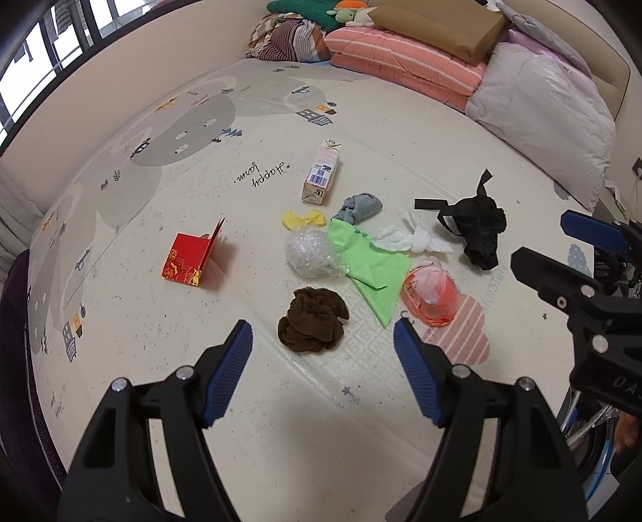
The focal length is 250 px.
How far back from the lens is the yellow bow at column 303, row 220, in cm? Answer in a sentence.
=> The yellow bow at column 303, row 220 has a depth from the camera of 39.5 cm.
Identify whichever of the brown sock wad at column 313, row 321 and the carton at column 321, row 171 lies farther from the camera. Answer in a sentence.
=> Comparing how far the brown sock wad at column 313, row 321 and the carton at column 321, row 171 are from the camera, the farther is the carton.
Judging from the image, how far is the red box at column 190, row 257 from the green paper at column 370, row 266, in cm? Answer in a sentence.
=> The distance of the red box at column 190, row 257 from the green paper at column 370, row 266 is about 29.0 cm.
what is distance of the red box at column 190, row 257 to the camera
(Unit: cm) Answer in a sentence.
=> Measured from the camera, the red box at column 190, row 257 is 36.8 cm away.
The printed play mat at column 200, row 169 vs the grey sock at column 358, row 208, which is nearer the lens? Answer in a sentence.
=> The printed play mat at column 200, row 169 and the grey sock at column 358, row 208 differ in depth, and the closer of them is the grey sock.
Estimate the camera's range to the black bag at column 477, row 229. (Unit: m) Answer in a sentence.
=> The black bag at column 477, row 229 sits 0.323 m from the camera.
